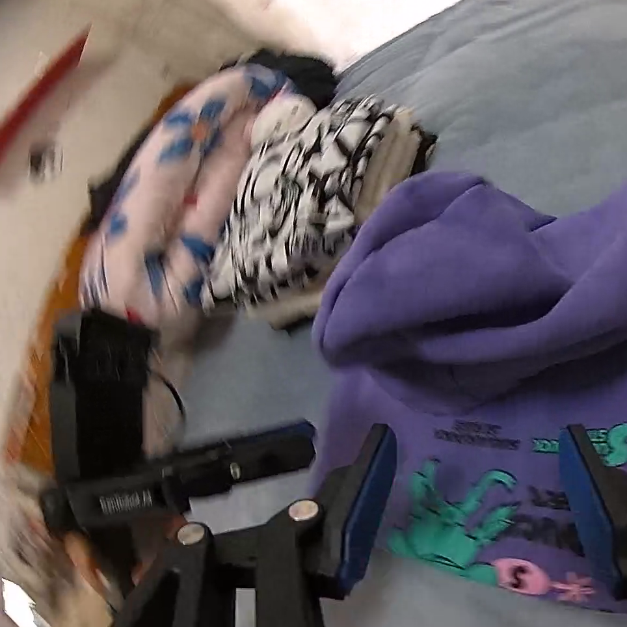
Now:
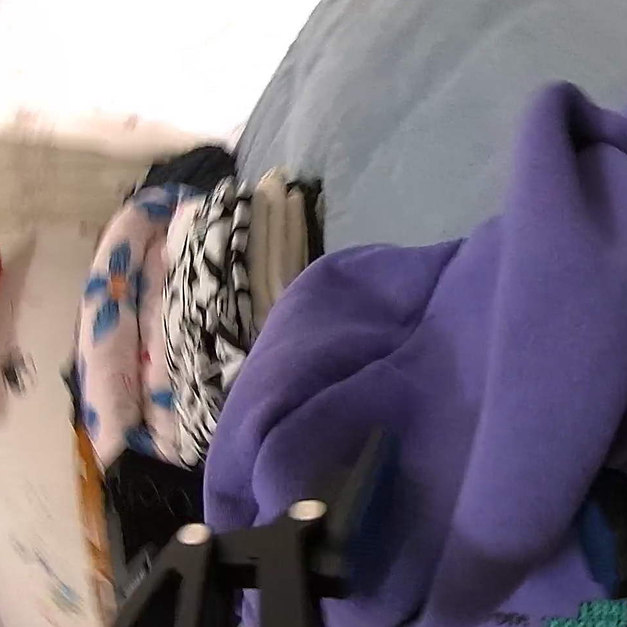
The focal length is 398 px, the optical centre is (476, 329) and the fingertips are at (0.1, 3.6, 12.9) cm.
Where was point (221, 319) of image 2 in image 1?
[342, 188]
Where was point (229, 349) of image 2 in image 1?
[342, 210]
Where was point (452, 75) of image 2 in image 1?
[580, 116]
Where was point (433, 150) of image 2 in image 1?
[547, 156]
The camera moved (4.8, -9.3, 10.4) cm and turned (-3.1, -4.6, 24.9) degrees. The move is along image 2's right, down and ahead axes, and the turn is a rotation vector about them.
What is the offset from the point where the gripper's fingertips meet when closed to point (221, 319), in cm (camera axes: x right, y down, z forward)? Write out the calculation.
Match in image 1: (342, 188)
Lens distortion: too large to triangulate
Depth ≈ 28.1 cm
Right of the camera ≈ -21.1 cm
Down from the camera ≈ -0.8 cm
From the fingertips = (right, down, depth) - fingertips = (-21.1, -0.8, 28.1) - (0.1, 3.6, 12.9) = (-21.2, -4.4, 15.2) cm
Between the fingers? no
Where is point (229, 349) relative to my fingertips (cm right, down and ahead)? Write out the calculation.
Match in image 1: (342, 210)
Lens distortion: too large to triangulate
Depth ≈ 27.1 cm
Right of the camera ≈ -19.5 cm
Down from the camera ≈ 1.6 cm
From the fingertips = (right, down, depth) - fingertips = (-19.5, 1.6, 27.1) - (0.1, 3.6, 12.9) = (-19.6, -2.0, 14.2) cm
Between the fingers? no
